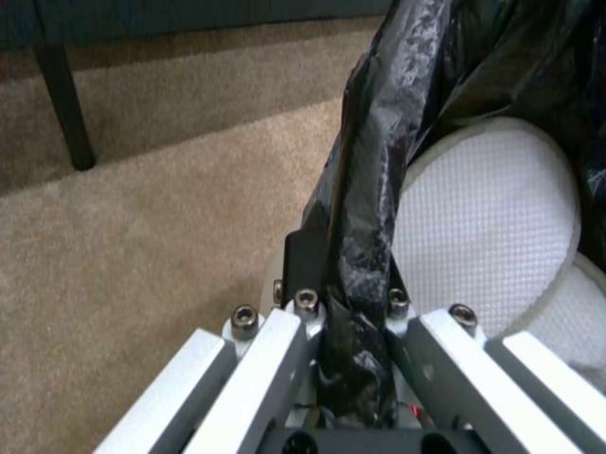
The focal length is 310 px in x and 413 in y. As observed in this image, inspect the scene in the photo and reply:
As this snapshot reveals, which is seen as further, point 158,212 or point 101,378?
point 158,212

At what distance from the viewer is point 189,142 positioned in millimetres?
496

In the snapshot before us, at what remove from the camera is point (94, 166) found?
0.426 meters

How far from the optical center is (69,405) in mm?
339

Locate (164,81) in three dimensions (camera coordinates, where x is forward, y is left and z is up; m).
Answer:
(0.509, 0.228, 0.177)

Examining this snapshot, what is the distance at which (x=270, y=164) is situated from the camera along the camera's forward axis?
21.61 inches

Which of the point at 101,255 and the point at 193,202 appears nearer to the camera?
the point at 101,255

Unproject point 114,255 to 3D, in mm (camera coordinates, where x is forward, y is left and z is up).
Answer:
(403, 246, -31)

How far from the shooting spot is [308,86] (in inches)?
25.52

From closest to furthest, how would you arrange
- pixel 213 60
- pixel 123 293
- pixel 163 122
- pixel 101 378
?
pixel 101 378, pixel 123 293, pixel 163 122, pixel 213 60

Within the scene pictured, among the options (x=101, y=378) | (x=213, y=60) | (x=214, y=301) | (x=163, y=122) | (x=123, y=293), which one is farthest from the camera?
(x=213, y=60)

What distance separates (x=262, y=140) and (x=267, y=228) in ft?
0.420

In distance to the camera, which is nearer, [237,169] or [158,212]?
[158,212]

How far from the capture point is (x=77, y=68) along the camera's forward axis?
457 millimetres

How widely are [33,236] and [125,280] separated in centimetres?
10.9

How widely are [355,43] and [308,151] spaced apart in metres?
0.301

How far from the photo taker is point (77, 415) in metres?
0.340

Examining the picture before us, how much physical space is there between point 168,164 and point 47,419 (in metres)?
0.275

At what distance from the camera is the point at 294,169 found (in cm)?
56.9

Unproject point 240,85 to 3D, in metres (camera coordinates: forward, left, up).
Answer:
(0.573, 0.114, 0.192)

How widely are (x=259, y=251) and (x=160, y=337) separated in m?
0.167

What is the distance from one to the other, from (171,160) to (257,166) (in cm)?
13.9

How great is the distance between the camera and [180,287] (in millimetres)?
424
